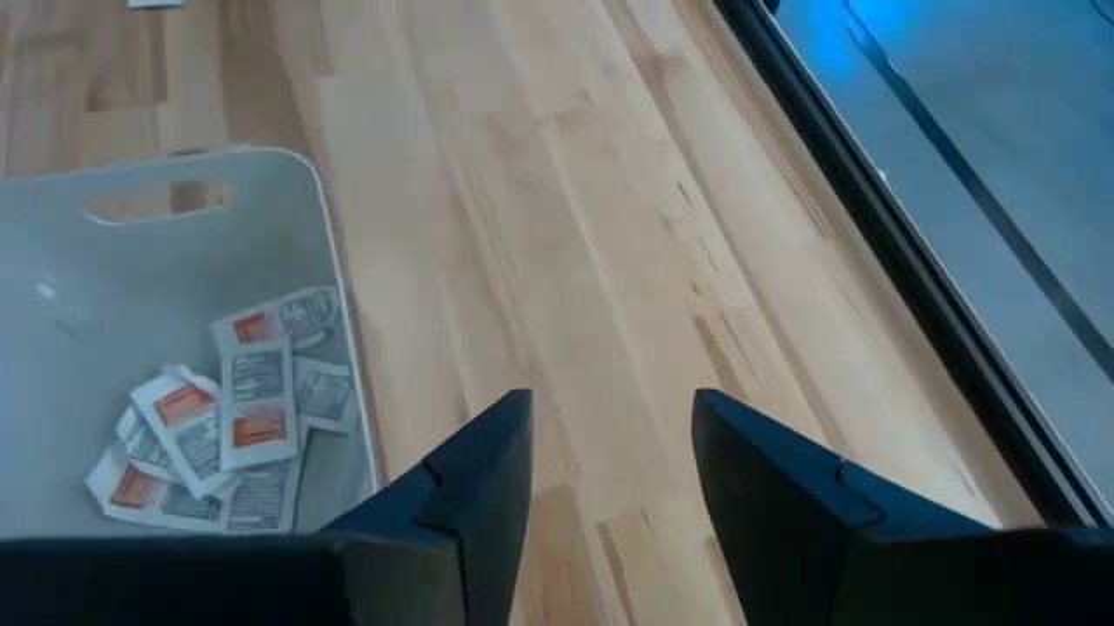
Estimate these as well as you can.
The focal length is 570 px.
Q: distance from camera to the thin white packet located at (x=256, y=364), in cm?
A: 27.3
Q: width of the thin white packet located at (x=256, y=364), in cm?
A: 3.2
